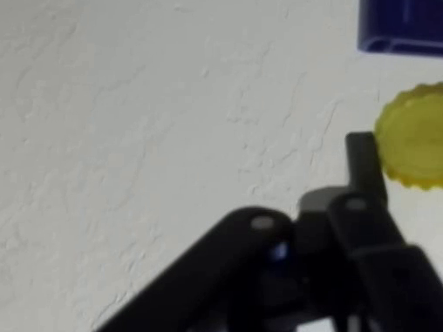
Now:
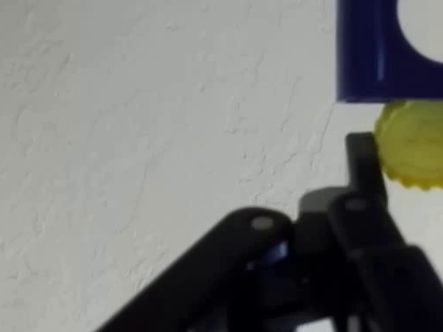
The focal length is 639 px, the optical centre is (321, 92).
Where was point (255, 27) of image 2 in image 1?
[262, 18]
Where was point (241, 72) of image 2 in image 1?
[246, 61]
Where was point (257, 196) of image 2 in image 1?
[256, 189]
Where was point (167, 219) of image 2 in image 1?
[164, 202]
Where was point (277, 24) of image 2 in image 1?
[284, 18]
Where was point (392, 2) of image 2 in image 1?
out of view
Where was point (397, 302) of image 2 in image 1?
on the gripper
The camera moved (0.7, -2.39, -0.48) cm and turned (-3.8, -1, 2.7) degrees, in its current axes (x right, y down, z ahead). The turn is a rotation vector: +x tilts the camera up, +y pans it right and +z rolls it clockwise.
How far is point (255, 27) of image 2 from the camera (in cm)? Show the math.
In image 1: (262, 18)
Lens distortion: small
Without the rotation = (262, 18) rotated by (3.8, 1, -2.7) degrees = (268, -23)
Shift in y = -23 - 27 = -50 px
Pixels from centre = -23 - 92 = -115 px
Depth = (focal length · move down - pixels from centre · move ahead) / shift = (639 · (-2.39) - (-115) · (-0.48)) / (-50) = (-1527.21 - 55.2) / (-50) = -1582.41 / (-50) = 31.6 cm
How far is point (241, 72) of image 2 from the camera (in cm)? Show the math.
In image 1: (246, 61)
Lens distortion: small
Without the rotation = (246, 61) rotated by (3.8, 1, -2.7) degrees = (255, 22)
Shift in y = 22 - 72 = -50 px
Pixels from centre = 22 - 92 = -70 px
Depth = (focal length · move down - pixels from centre · move ahead) / shift = (639 · (-2.39) - (-70) · (-0.48)) / (-50) = (-1527.21 - 33.6) / (-50) = -1560.81 / (-50) = 31.2 cm
